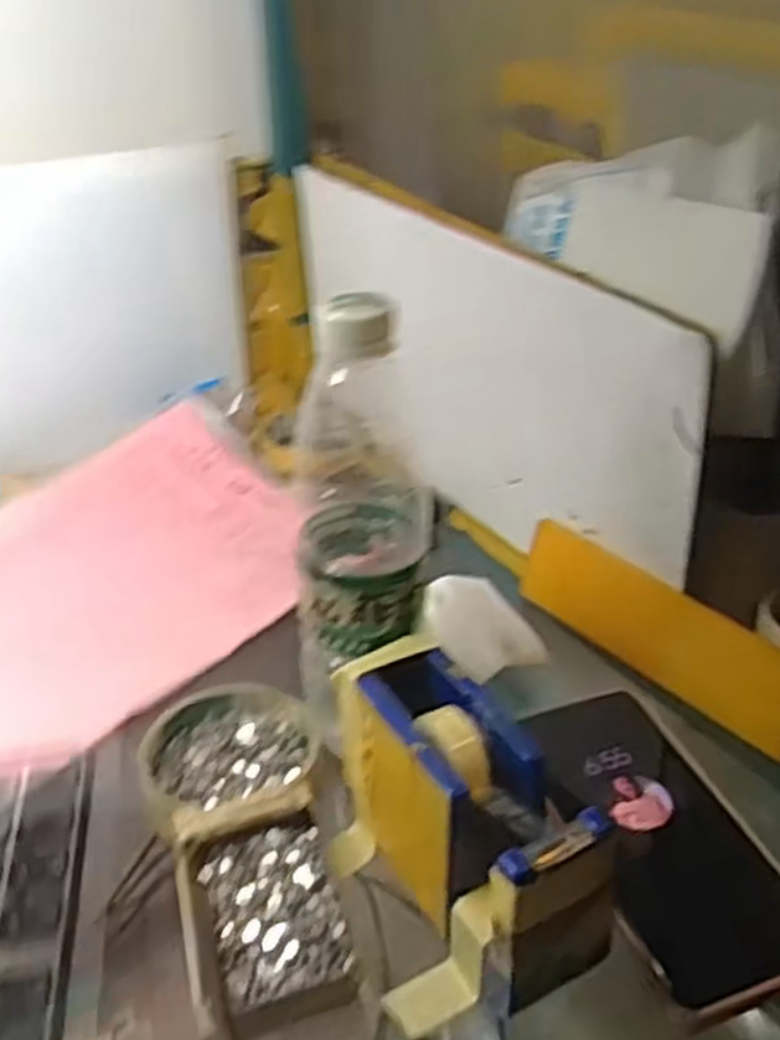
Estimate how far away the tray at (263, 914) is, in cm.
39.8
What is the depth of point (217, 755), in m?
0.472
